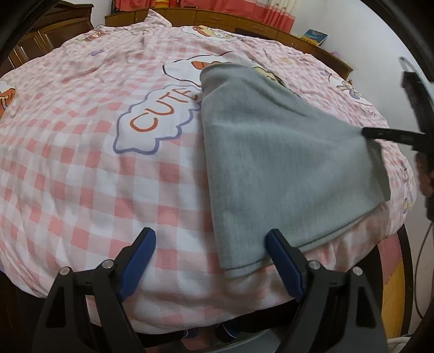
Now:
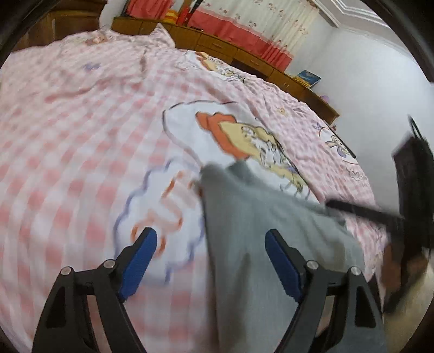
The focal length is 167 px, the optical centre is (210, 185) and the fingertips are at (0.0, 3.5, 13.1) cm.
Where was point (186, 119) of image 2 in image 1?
[185, 66]
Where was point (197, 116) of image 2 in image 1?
[193, 63]
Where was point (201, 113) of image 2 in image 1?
[198, 61]
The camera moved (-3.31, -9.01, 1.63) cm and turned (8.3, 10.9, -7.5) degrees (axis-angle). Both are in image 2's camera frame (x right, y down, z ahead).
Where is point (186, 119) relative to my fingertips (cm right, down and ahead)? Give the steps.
Match in image 1: (185, 66)
Lens distortion: too large to triangulate
Depth ~ 26.2 cm
Right of the camera ~ -3.9 cm
Down from the camera ~ -11.1 cm
From the fingertips = (right, down, depth) - fingertips = (-3.9, -11.1, 26.2) - (0.0, 3.5, 13.1) = (-3.9, -14.6, 13.1) cm
Is that point where the fingertips would close? no
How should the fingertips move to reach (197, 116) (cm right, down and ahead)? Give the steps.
Match in image 1: (193, 63)
Lens distortion: too large to triangulate
Depth ~ 27.4 cm
Right of the camera ~ -2.2 cm
Down from the camera ~ -12.0 cm
From the fingertips = (right, down, depth) - fingertips = (-2.2, -12.0, 27.4) - (0.0, 3.5, 13.1) = (-2.2, -15.5, 14.3) cm
Is that point where the fingertips would close? no
